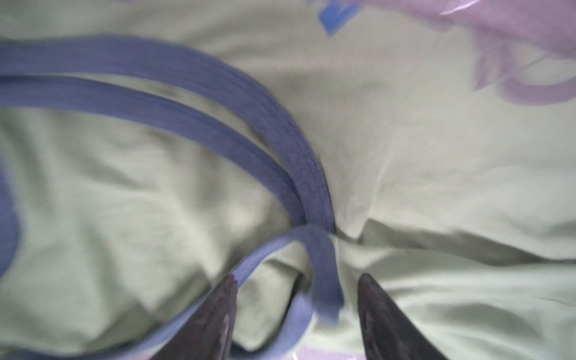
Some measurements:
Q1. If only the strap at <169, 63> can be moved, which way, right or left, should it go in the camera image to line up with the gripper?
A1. Right.

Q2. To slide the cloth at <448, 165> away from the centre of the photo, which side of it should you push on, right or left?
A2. Left.

